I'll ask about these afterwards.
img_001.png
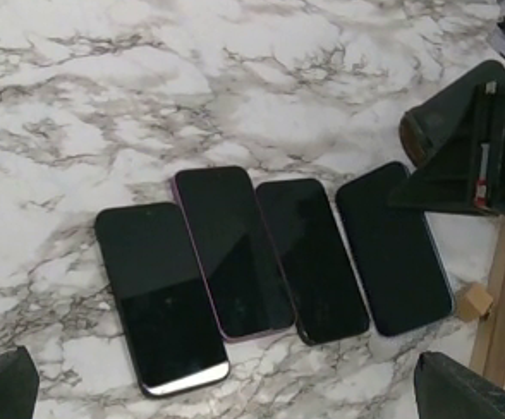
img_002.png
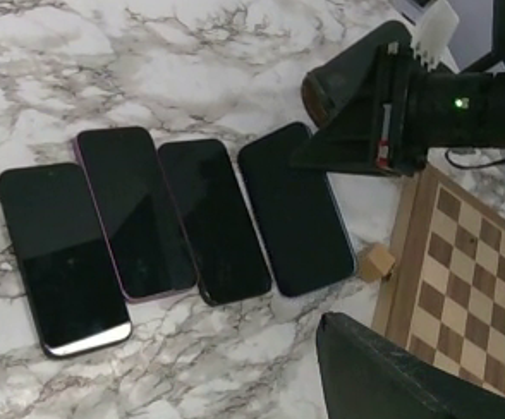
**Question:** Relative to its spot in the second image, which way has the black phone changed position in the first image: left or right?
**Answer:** Right

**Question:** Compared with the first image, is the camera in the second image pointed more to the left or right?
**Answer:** Right

